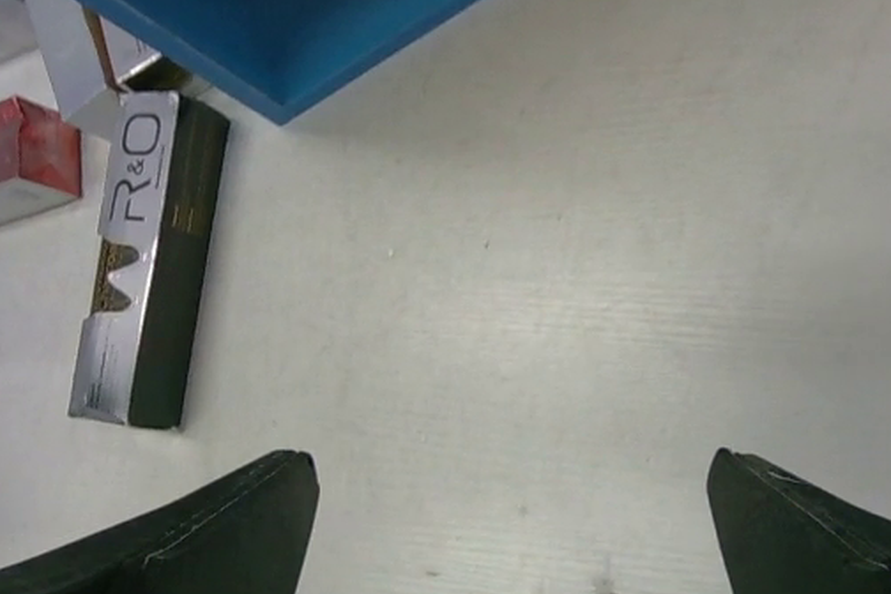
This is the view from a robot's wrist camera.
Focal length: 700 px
Operator: Side offset from my fingertips to the silver toothpaste box seen at [170, 140], in cm?
Robot: 18.1 cm to the left
Operator: How far back from the lens is the red box seen at [16, 154], in cm?
Robot: 40.9 cm
Operator: Tell me whether the jaws would still fall short of the silver toothpaste box seen at [170, 140] once pushed 40 cm along their axis.
Robot: no
Operator: what sideways move puts the gripper in line with the red box seen at [16, 154], in cm?
Robot: 29.3 cm to the left
